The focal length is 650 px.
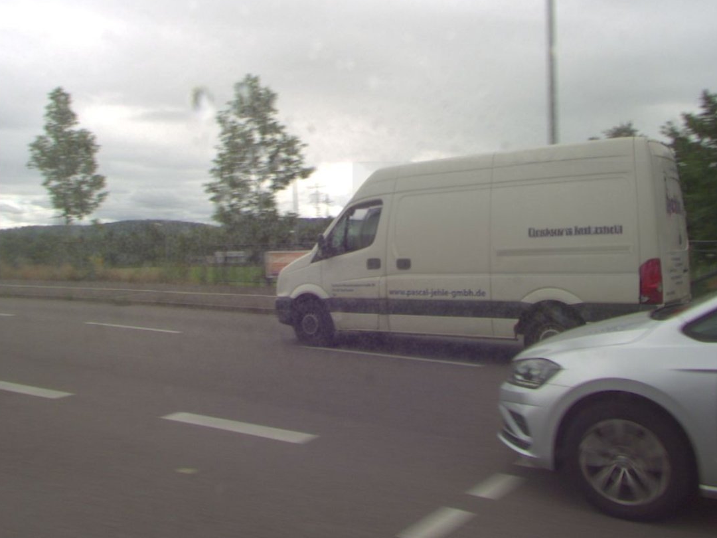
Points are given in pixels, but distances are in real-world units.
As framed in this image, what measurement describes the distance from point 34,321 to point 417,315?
892 centimetres

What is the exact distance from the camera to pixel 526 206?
799cm

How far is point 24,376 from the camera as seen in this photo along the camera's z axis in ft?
24.8

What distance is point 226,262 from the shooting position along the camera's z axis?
70.3 feet

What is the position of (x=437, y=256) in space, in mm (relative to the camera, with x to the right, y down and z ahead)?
(1028, -170, 8648)

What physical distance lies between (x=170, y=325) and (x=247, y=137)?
437 inches

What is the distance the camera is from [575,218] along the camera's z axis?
7661mm

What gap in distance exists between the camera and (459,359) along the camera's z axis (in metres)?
8.86

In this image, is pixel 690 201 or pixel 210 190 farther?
pixel 210 190

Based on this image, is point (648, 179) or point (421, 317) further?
point (421, 317)

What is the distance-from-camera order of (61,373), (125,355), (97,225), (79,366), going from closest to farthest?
1. (61,373)
2. (79,366)
3. (125,355)
4. (97,225)

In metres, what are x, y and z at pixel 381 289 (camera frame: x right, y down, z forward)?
(0.30, 0.28, 9.12)

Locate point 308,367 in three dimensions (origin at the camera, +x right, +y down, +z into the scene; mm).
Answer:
(-635, 1184, 8178)

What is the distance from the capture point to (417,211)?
887 cm

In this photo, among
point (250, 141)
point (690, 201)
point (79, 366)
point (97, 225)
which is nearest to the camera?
point (690, 201)

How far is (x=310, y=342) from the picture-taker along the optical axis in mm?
10446

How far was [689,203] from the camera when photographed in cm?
722

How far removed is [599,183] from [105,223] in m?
25.6

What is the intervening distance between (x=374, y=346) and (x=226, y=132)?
13165mm

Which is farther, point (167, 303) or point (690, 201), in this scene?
point (167, 303)

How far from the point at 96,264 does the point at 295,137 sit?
10121mm

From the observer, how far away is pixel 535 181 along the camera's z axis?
7971 mm

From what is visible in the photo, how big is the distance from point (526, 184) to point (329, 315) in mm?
3385
